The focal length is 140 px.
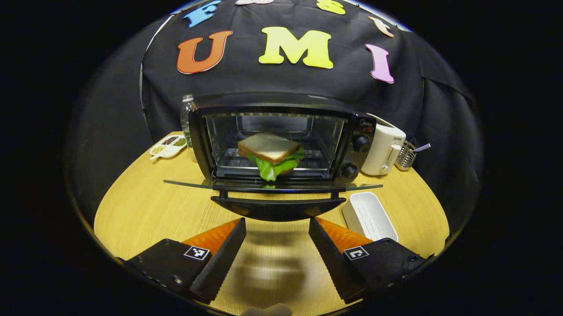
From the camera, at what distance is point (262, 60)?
17.98 inches

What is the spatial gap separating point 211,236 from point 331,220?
21.5 centimetres

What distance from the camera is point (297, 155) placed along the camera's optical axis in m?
0.28

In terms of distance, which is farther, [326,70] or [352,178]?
[326,70]

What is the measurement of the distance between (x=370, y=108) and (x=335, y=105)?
0.53m

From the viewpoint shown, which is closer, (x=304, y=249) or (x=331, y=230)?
(x=331, y=230)

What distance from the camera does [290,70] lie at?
1.591 ft

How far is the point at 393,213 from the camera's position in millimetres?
230

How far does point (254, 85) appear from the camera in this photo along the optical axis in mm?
517

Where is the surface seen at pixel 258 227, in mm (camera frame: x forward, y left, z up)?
(219, 37, -133)

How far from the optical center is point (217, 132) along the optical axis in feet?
0.88

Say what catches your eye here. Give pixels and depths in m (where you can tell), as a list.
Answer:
- sandwich (271, 154): 0.251 m
- white divided dish (167, 146): 0.388 m
- small wire basket (405, 155)
- clear bottle (186, 118)
- wooden table (131, 197)
- white tray (369, 215): 0.229 m

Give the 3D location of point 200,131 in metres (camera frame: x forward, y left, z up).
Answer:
(0.210, 0.137, 0.059)

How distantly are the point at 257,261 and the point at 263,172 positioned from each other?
0.578 ft

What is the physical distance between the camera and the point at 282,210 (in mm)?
113

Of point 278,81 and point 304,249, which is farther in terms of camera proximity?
point 278,81

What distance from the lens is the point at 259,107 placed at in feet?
0.64

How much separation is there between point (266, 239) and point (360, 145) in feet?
0.80
